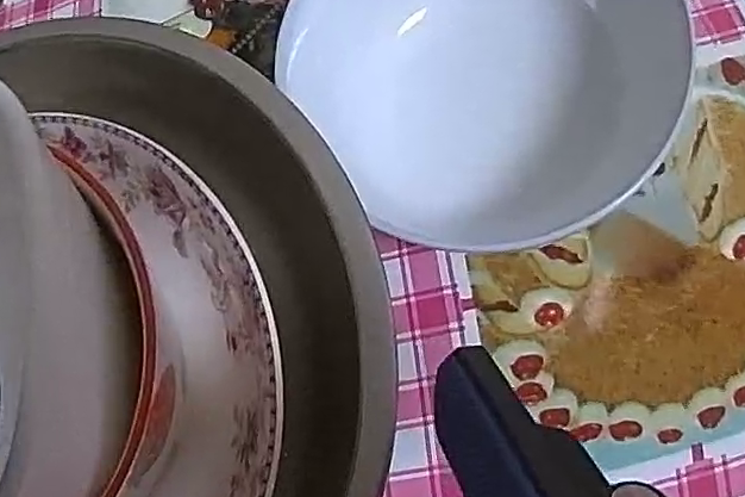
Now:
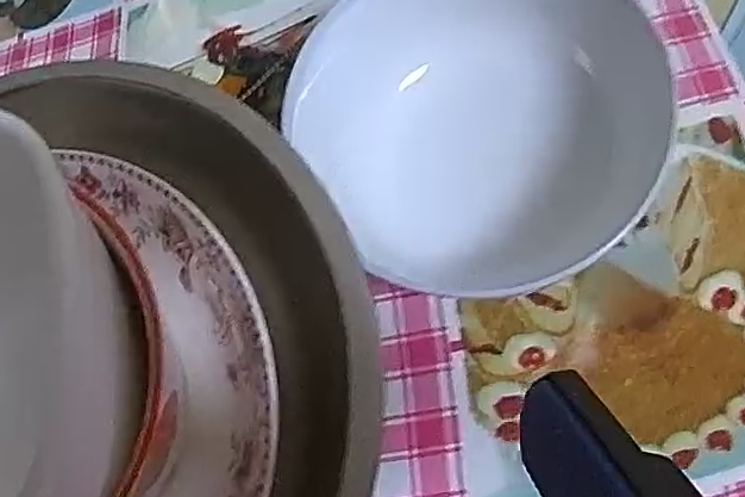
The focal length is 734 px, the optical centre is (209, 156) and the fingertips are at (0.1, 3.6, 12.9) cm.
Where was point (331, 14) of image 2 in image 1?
out of view
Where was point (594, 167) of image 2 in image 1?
[606, 111]
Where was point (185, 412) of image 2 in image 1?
[183, 386]
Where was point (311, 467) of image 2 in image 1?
[321, 440]
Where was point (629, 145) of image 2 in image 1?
[639, 88]
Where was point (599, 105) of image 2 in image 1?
[606, 46]
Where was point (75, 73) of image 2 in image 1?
[55, 32]
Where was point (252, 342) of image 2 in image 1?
[253, 308]
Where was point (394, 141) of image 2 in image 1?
[394, 89]
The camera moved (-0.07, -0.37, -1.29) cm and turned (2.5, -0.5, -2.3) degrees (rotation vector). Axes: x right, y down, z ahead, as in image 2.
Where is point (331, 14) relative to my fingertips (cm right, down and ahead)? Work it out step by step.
Match in image 1: out of view, so can't triangulate
Estimated depth ≈ 22.6 cm
Right of the camera = (x - centre x) * depth / focal length = (331 - 209) * 22.6 / 734 = 3.8 cm
Down from the camera = (y - centre y) * depth / focal length = (14 - 156) * 22.6 / 734 = -4.4 cm
Offset = (right, down, depth) - fingertips = (3.8, -4.4, 22.6) - (0.1, 3.6, 12.9) = (3.7, -8.0, 9.7) cm
Between the fingers? no
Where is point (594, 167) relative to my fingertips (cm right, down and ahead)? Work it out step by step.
Match in image 1: (606, 111)
Lens distortion: too large to triangulate
Estimated depth ≈ 20.1 cm
Right of the camera ≈ 11.7 cm
Down from the camera ≈ 0.3 cm
Offset = (right, down, depth) - fingertips = (11.7, 0.3, 20.1) - (0.1, 3.6, 12.9) = (11.6, -3.3, 7.2) cm
Between the fingers? no
